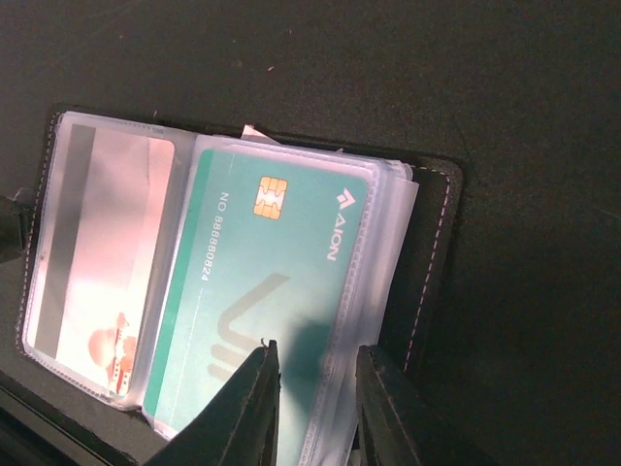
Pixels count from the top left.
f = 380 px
Keeping the black card holder seen at (414, 286) where it is, which way must the teal credit card be moved to reach it, right or left?
=> right
Retreating from the black card holder seen at (414, 286): gripper down or up in the image?
=> down
